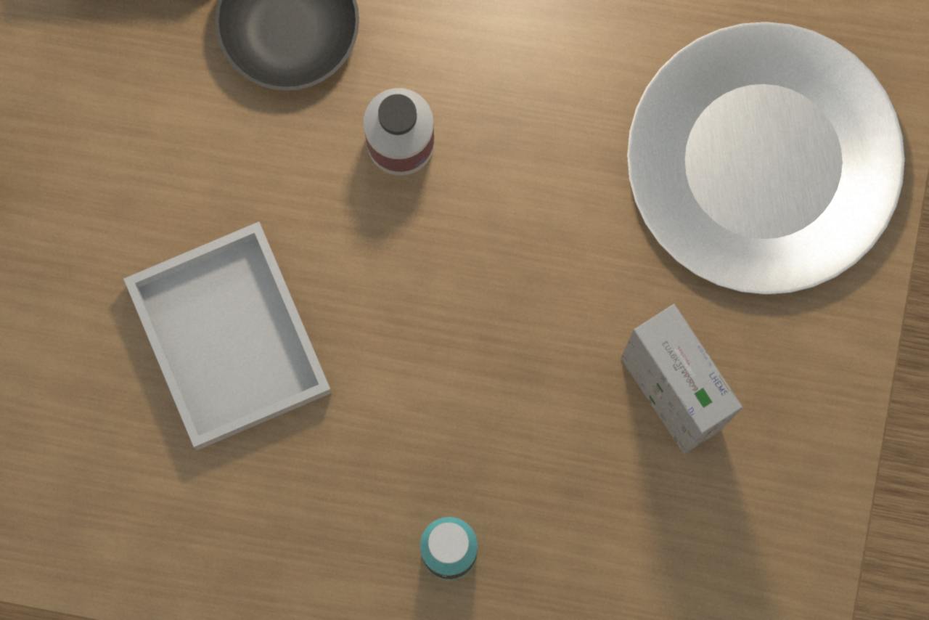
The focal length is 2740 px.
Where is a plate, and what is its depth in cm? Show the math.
Location: (766, 157)
Edge pixels: (668, 60), (863, 255)
Size in pixels = sqrt((863 - 668)^2 + (255 - 60)^2) = 276 px
Real size: about 22.2 cm
Depth = focal length * real size / size in pixels = 2740 * 22.2 / 276 = 220.4 cm
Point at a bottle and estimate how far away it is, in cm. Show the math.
Location: (448, 548)
Edge pixels: (420, 548), (477, 548)
Size in pixels = 477 - 420 = 57 px
Real size: about 4.3 cm
Depth = focal length * real size / size in pixels = 2740 * 4.3 / 57 = 206.7 cm
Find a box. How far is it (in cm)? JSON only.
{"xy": [679, 379], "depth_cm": 203.2}
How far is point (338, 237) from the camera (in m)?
2.221
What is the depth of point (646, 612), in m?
2.178
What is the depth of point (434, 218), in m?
2.223
